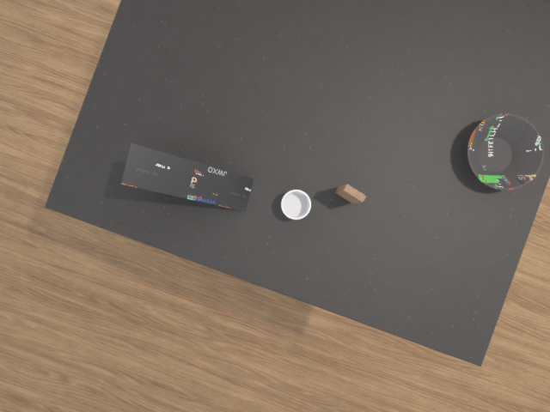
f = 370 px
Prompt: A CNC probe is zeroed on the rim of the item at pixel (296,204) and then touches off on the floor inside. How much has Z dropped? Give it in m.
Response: 0.024 m.

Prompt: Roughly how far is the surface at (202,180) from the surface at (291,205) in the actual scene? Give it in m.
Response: 0.159 m.

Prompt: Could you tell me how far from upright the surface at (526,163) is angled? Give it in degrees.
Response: 45°.

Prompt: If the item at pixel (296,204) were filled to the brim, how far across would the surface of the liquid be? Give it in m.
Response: 0.044 m.

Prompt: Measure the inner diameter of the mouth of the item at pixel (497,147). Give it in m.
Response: 0.121 m.

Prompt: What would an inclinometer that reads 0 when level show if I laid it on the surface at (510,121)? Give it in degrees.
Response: 45°.

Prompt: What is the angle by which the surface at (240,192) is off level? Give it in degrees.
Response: 35°.

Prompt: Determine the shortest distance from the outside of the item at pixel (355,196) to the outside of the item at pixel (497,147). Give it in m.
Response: 0.191 m.

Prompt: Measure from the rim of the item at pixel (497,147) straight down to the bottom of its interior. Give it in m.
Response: 0.031 m.

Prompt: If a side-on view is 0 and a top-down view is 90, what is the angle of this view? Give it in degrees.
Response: 90°.

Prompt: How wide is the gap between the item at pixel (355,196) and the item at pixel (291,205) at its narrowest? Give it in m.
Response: 0.048 m.

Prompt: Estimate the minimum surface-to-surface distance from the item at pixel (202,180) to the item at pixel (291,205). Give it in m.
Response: 0.059 m.

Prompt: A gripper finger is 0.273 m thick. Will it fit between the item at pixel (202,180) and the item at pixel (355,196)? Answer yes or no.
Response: No.

